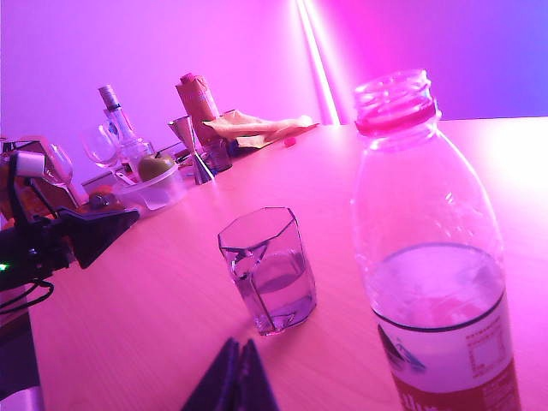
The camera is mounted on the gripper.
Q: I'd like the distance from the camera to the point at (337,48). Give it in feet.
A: About 7.1 feet.
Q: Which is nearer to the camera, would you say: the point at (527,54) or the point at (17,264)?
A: The point at (17,264).
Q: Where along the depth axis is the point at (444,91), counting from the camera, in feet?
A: About 6.3 feet.
